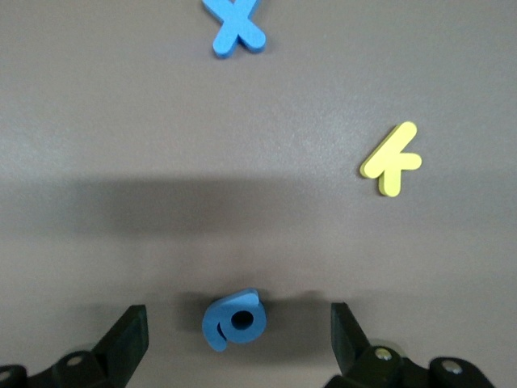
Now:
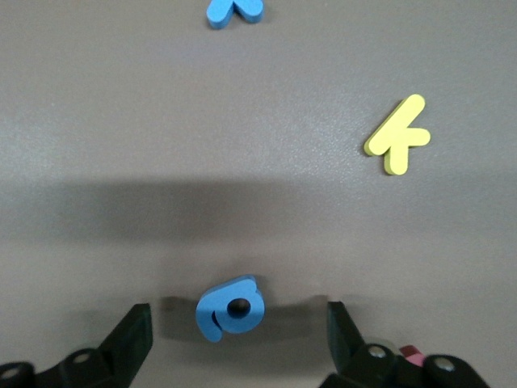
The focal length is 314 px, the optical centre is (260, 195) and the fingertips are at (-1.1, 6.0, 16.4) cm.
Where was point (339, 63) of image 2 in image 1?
[337, 91]
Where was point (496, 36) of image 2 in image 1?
[483, 67]
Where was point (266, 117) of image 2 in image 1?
[268, 141]
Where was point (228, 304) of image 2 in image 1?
[232, 316]
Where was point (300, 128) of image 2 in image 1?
[300, 151]
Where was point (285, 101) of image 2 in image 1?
[286, 126]
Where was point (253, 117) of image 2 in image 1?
[256, 141]
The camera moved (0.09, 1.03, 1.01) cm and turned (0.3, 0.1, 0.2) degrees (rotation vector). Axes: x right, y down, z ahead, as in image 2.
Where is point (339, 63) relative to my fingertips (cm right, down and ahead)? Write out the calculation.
Match in image 1: (337, 91)
Lens distortion: small
With the camera's turn undone = (337, 91) rotated by (-0.3, -0.1, -0.2) degrees = (336, 93)
Parallax in y = 93 − 63 = 30 px
Pixels from centre = 93 − 195 = -102 px
Depth = (focal length × move down − pixels from centre × move ahead) / parallax = (314 × 1.03 − (-102) × 1.01) / 30 = (323.42 − (-103.02)) / 30 = 426.44 / 30 = 14.2 cm
Right of the camera = (x − centre x) × depth / focal length = (339 − 260) × 14.2 / 314 = 3.6 cm
Down from the camera = (y − centre y) × depth / focal length = (63 − 195) × 14.2 / 314 = -6.0 cm
From the fingertips = (right, down, depth) − fingertips = (3.6, -6.0, 14.2) − (-1.1, 6.0, 16.4) = (4.7, -12.0, -2.2) cm
Between the fingers? no
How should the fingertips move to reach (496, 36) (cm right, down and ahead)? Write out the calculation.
Match in image 1: (483, 67)
Lens distortion: small
With the camera's turn undone = (483, 67) rotated by (-0.3, -0.1, -0.2) degrees = (481, 68)
Parallax in y = 68 − 36 = 32 px
Pixels from centre = 68 − 195 = -127 px
Depth = (focal length × move down − pixels from centre × move ahead) / parallax = (314 × 1.03 − (-127) × 1.01) / 32 = (323.42 − (-128.27)) / 32 = 451.69 / 32 = 14.1 cm
Right of the camera = (x − centre x) × depth / focal length = (496 − 260) × 14.1 / 314 = 10.6 cm
Down from the camera = (y − centre y) × depth / focal length = (36 − 195) × 14.1 / 314 = -7.1 cm
From the fingertips = (right, down, depth) − fingertips = (10.6, -7.1, 14.1) − (-1.1, 6.0, 16.4) = (11.7, -13.1, -2.3) cm
Between the fingers? no
